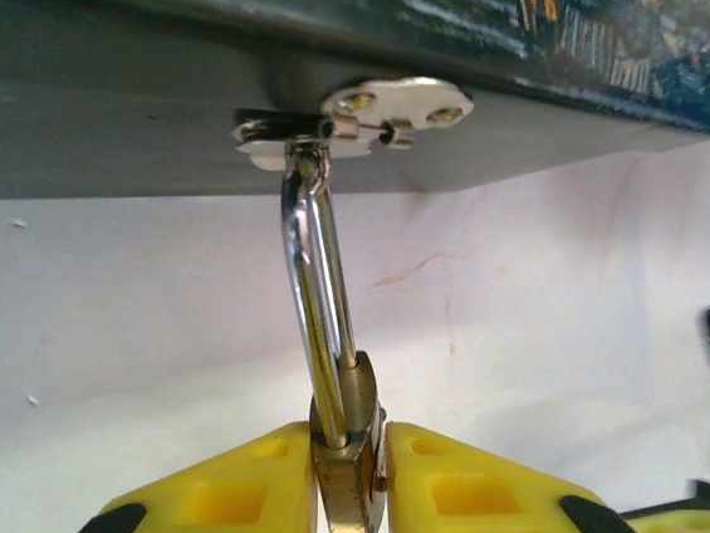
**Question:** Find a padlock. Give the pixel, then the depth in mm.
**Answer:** (355, 468), 77 mm

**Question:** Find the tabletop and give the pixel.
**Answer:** (131, 317)

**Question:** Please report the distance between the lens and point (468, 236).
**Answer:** 191 mm.

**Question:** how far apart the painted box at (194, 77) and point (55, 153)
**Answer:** 35 mm.

